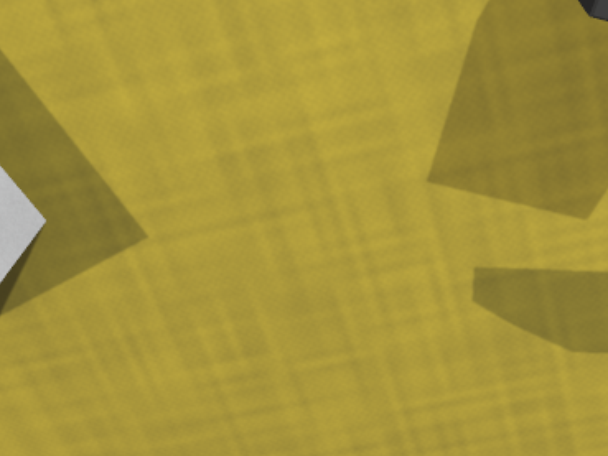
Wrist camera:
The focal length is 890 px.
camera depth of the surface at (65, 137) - 7.3 inches
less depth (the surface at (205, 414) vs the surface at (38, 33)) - the surface at (38, 33)
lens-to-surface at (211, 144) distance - 7.2 inches
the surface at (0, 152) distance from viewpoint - 7.4 inches
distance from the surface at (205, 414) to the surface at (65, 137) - 2.9 inches
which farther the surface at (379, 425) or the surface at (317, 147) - the surface at (379, 425)
